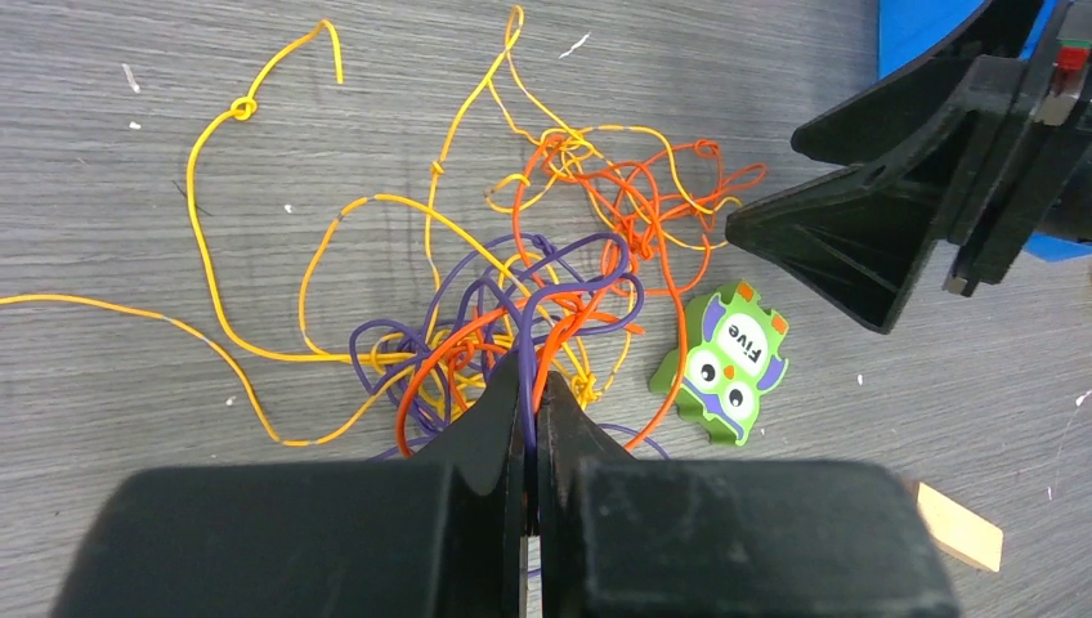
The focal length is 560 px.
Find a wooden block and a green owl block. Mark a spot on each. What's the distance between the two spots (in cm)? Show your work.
Wooden block: pixel (969, 537), depth ~ 30.7 cm
Green owl block: pixel (737, 334), depth ~ 26.1 cm
Offset across the image ~ 18.7 cm
Depth offset = 30.7 - 26.1 = 4.6 cm
Straight-line distance = sqrt(offset across the image**2 + depth offset**2) = sqrt(18.7**2 + 4.6**2) = 19.3 cm
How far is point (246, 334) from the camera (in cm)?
19.6
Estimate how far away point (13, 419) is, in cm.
16.7
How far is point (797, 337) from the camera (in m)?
0.301
